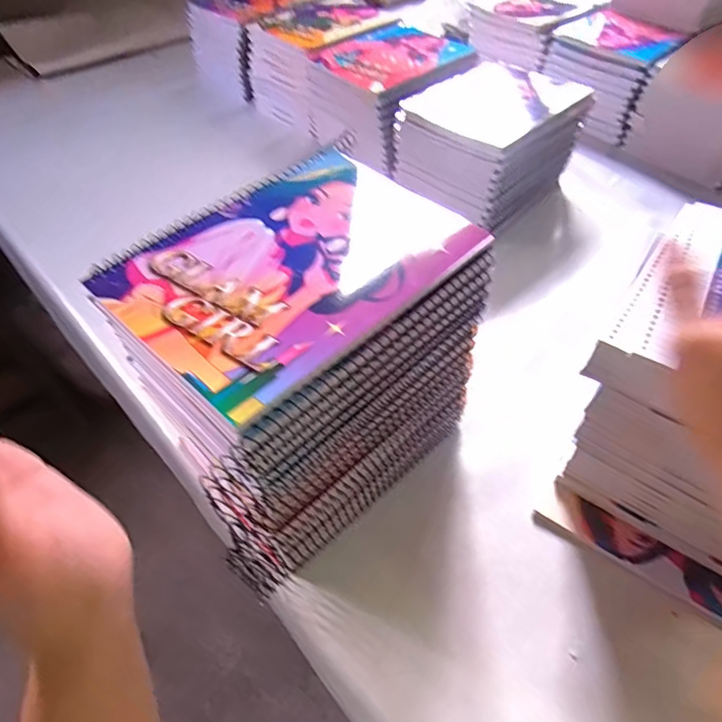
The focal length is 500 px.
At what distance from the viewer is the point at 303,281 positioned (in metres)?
0.284

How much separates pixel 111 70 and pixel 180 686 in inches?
47.98

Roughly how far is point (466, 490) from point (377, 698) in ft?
0.529

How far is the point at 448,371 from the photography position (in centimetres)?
36.6

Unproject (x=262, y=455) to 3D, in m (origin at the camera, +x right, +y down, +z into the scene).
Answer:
(-0.047, 0.045, 0.240)

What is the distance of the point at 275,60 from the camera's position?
77.0cm

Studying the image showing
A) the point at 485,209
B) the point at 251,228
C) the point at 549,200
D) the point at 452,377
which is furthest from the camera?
the point at 549,200

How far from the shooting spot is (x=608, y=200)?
2.223ft

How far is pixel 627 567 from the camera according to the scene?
0.369 m

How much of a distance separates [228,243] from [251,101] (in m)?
0.657

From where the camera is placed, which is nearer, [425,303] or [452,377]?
[425,303]

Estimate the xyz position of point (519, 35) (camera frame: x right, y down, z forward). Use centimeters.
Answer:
(25.0, -51.5, 79.4)

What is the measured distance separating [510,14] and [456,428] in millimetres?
718

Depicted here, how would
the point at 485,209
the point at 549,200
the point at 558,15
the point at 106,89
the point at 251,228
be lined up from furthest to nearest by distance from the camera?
the point at 106,89
the point at 558,15
the point at 549,200
the point at 485,209
the point at 251,228

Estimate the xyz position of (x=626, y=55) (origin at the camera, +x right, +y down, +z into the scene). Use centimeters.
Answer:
(38.2, -43.9, 72.3)

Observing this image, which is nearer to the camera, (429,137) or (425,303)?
(425,303)

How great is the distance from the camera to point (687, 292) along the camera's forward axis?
21.3cm

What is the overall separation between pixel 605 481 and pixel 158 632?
1.052m

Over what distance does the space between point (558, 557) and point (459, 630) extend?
0.306 feet

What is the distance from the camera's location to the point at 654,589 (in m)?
0.356

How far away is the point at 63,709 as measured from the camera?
7.55 inches

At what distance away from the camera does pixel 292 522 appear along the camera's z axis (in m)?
0.316

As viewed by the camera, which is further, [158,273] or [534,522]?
[534,522]
